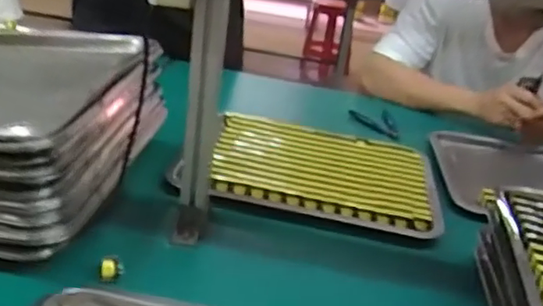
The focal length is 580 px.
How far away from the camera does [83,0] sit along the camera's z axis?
139.7 cm

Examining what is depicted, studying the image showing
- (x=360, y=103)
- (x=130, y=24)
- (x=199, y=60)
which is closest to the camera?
(x=199, y=60)

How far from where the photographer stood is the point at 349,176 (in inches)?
34.89

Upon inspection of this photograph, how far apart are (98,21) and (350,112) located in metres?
0.656

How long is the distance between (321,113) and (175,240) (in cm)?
64.3

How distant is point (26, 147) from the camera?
0.536 meters

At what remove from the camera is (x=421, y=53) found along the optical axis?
1325 millimetres

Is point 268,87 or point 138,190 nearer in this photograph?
point 138,190

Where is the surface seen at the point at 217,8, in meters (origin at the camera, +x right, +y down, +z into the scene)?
(-0.057, -0.152, 0.605)

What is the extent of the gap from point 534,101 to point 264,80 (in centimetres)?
61.9

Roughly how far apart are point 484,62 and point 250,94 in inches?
21.91

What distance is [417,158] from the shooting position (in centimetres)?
98.4

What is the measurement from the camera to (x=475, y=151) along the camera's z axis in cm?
108.0

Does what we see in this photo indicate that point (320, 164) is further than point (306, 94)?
No

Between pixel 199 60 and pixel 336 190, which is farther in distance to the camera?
pixel 336 190

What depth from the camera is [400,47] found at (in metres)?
1.306

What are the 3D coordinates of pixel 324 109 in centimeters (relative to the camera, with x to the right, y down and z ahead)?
(11.6, -9.4, 125.3)

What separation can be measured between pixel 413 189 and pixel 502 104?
38.6cm

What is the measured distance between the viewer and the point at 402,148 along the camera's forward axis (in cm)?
101.9

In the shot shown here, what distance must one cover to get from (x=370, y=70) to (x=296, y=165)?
0.503m

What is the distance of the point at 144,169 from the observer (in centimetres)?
87.2

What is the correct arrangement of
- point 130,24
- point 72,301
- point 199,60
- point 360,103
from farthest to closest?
point 130,24
point 360,103
point 199,60
point 72,301

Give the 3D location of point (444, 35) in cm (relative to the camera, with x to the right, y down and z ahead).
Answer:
(40.9, -27.8, 136.7)
